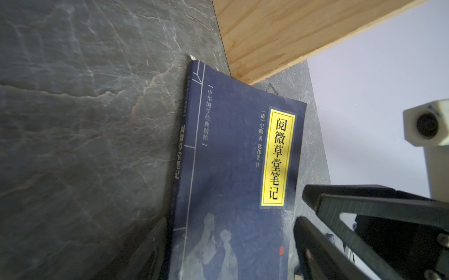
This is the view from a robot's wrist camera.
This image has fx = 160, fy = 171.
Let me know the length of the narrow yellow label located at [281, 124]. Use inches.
Best guess, 4 inches.
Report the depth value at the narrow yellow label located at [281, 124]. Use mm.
The depth is 171 millimeters.
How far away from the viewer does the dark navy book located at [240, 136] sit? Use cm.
Looks like 14 centimeters.
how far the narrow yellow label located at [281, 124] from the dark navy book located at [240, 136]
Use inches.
Just about 2 inches.
